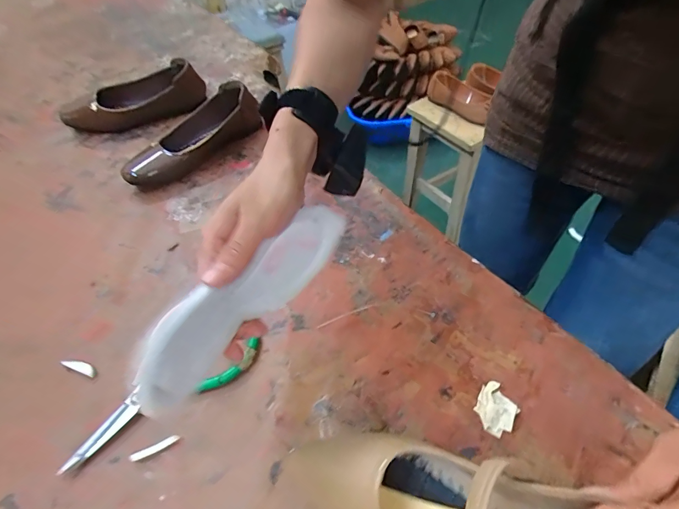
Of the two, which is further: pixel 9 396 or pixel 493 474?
pixel 9 396

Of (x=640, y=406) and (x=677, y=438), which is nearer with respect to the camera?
(x=677, y=438)

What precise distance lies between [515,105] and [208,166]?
1.423 feet

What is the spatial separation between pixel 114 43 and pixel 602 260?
107.4 centimetres

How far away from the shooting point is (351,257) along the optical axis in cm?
46.1

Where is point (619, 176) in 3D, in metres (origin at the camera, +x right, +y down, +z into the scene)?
(0.305, -0.085, 0.423)

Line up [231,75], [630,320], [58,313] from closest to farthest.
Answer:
[58,313], [630,320], [231,75]

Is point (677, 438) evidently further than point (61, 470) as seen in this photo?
No

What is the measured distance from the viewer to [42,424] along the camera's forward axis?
357mm

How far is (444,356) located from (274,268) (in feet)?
0.620

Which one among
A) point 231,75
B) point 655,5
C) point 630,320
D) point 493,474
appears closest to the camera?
point 493,474

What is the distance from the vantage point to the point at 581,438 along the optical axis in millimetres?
321

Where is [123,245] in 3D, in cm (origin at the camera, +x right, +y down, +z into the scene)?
(-27.3, -1.1, 49.2)

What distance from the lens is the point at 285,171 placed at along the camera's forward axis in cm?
27.1

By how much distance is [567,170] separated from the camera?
0.463 m

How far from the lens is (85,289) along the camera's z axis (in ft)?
1.489

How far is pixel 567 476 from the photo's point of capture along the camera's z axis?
305 mm

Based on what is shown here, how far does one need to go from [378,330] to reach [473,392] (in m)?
0.104

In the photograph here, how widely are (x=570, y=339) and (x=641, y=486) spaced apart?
18.3cm

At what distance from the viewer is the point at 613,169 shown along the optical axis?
42.4cm

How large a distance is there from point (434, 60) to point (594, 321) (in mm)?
1256

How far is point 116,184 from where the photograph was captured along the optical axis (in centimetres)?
56.0

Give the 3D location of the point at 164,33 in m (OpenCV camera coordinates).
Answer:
(-0.379, -0.478, 0.842)
